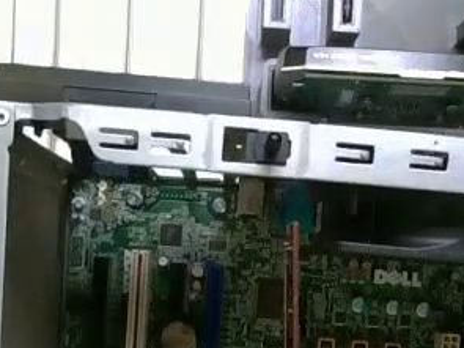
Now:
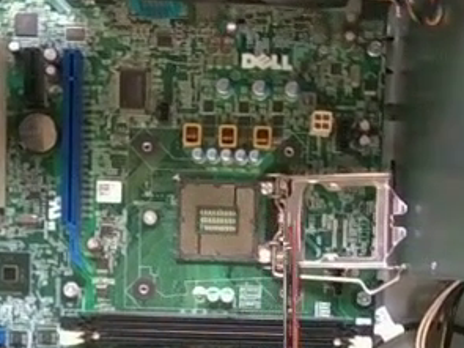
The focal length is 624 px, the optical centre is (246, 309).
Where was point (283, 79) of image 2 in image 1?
[413, 295]
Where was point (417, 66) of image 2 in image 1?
out of view
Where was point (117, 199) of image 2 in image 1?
out of view
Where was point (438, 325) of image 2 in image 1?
out of view
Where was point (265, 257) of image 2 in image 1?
out of view
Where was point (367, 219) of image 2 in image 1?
out of view
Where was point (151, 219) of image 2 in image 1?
out of view
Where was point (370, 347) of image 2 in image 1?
out of view
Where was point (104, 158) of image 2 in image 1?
out of view
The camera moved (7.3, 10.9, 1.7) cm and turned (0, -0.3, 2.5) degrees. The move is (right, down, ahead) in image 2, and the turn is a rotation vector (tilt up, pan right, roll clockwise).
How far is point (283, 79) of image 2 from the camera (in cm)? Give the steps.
Same point in image 1: (413, 295)
Lens distortion: small
Corrected for the turn = (413, 295) rotated by (0, 0.3, -2.5) degrees = (416, 288)
Disparity in y = 288 - 79 = 209 px
Pixels from centre = 288 - 309 = -21 px
Depth = (focal length * move down - pixels from centre * move ahead) / disparity = (624 * 10.9 - (-21) * 1.7) / 209 = (6801.6 - (-35.7)) / 209 = 6837.3 / 209 = 32.7 cm
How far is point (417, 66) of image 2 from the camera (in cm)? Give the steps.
Same point in image 1: out of view, so can't triangulate
Estimated depth ~ 30.0 cm
